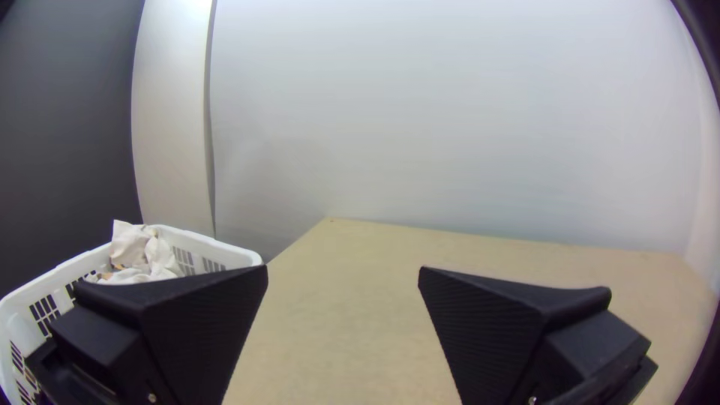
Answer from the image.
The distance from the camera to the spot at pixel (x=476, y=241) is 0.400 meters.
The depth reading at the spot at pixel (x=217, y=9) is 0.539 meters.
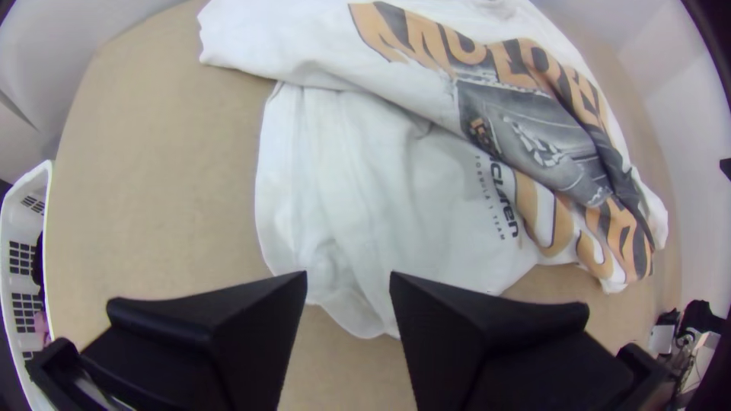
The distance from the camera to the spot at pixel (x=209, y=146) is 0.196 meters.
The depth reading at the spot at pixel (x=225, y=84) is 0.211 meters.
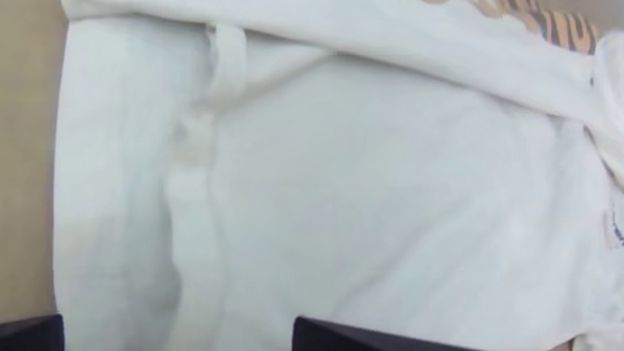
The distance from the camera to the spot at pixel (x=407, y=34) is 0.248 meters.
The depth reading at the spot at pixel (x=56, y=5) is 0.167 meters.
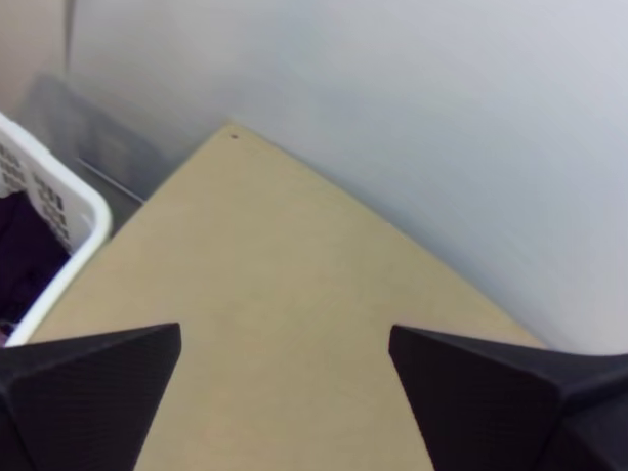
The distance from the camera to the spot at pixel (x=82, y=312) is 0.298 meters.
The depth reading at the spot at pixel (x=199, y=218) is 0.404 meters.
